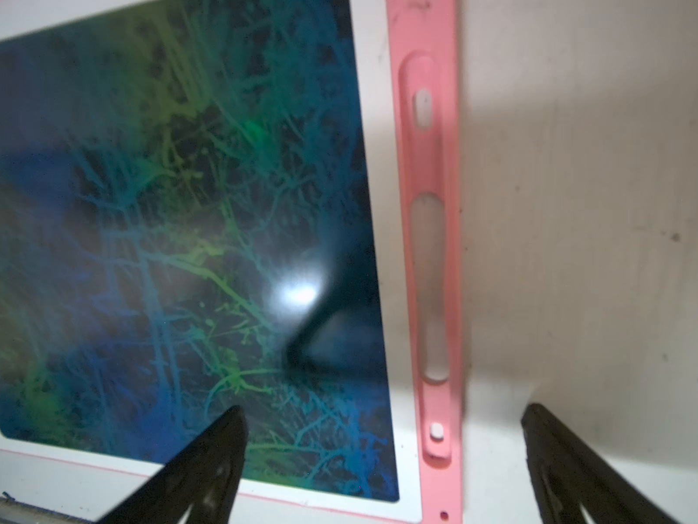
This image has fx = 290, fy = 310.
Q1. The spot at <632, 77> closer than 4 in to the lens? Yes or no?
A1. yes

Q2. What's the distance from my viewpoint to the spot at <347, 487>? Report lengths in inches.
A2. From the look of it, the spot at <347, 487> is 4.8 in from the camera.

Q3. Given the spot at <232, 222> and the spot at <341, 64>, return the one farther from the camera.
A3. Ranking the spot at <232, 222> and the spot at <341, 64> by depth, the farther comes out as the spot at <232, 222>.

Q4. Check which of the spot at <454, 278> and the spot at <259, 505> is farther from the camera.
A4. Between the spot at <454, 278> and the spot at <259, 505>, the greater distance from the camera belongs to the spot at <259, 505>.

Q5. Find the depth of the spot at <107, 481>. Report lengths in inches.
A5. The spot at <107, 481> appears at a camera distance of 6.7 in.

